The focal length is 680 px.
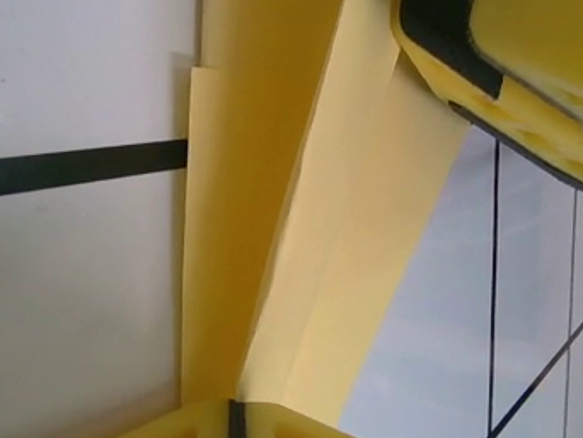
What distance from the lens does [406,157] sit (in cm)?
14.1

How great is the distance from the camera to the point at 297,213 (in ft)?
0.33

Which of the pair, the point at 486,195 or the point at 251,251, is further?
the point at 486,195

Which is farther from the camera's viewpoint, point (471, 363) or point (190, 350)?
point (471, 363)

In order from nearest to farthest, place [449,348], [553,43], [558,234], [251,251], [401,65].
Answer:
1. [553,43]
2. [251,251]
3. [401,65]
4. [449,348]
5. [558,234]

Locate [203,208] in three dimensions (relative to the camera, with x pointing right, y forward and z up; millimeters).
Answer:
(-12, 93, 1)

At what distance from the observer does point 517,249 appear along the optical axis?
22.6 centimetres

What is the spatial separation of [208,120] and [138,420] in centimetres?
4.2

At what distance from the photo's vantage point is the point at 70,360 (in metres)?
0.08

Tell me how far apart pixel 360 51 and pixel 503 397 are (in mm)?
160

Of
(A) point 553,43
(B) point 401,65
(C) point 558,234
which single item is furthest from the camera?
(C) point 558,234

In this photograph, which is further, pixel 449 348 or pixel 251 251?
pixel 449 348

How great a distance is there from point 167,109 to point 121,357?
0.108ft

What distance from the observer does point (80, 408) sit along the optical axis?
8.1 cm

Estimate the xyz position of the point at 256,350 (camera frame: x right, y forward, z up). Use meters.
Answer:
(-0.005, 0.098, -0.019)

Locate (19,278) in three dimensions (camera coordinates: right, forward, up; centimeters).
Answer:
(-3.0, 7.2, -0.7)

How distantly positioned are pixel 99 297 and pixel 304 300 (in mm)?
36

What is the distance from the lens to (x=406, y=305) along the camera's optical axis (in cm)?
15.7

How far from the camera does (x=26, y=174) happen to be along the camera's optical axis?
0.235 ft

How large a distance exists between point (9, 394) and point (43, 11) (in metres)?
0.04

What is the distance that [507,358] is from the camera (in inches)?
8.91

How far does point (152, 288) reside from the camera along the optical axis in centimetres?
9.0

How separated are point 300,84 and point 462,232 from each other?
0.10 meters
